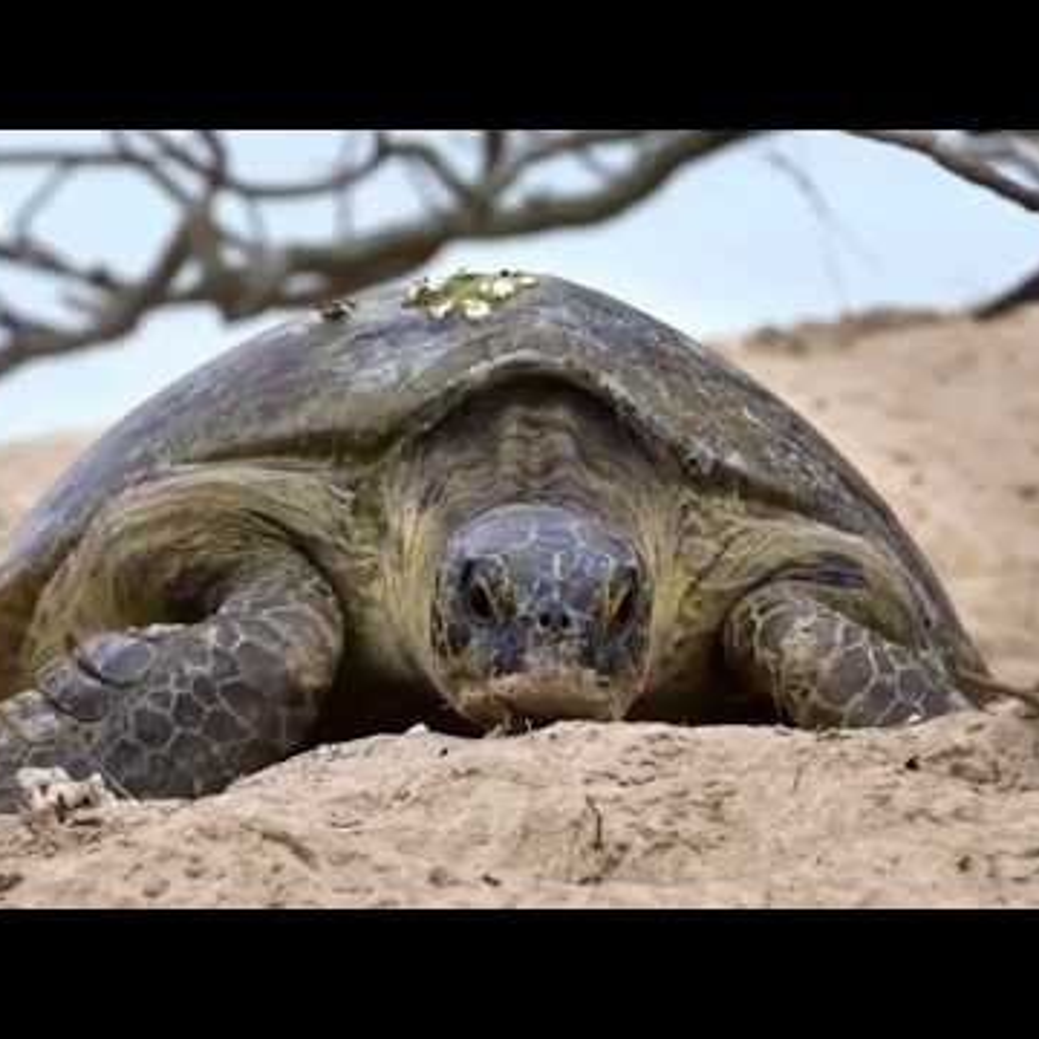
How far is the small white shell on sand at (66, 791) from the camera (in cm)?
314.6
